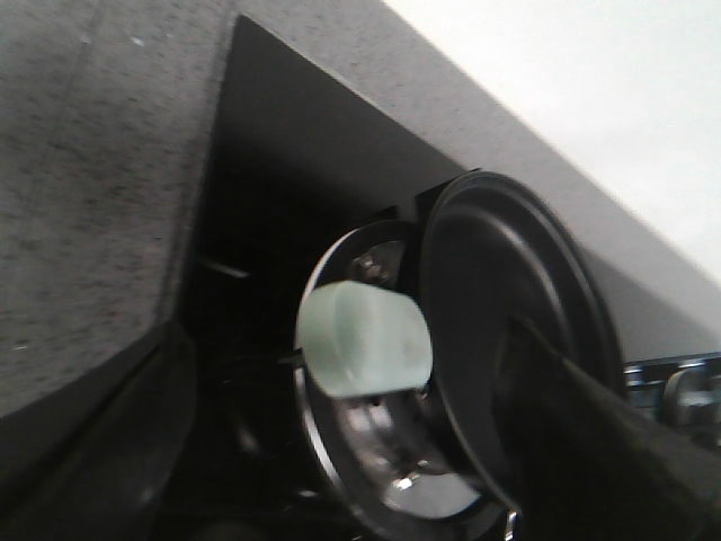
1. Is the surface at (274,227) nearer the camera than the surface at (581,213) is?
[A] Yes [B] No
A
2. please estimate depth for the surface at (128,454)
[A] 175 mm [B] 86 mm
B
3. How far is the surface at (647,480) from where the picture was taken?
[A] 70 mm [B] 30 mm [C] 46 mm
A
